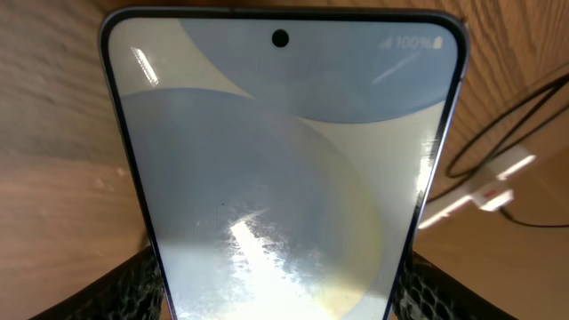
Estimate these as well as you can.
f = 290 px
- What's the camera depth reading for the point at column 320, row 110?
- ~65 mm
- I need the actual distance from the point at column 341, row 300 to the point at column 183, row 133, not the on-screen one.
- ~71 mm
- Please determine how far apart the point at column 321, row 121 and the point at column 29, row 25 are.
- ~80 mm
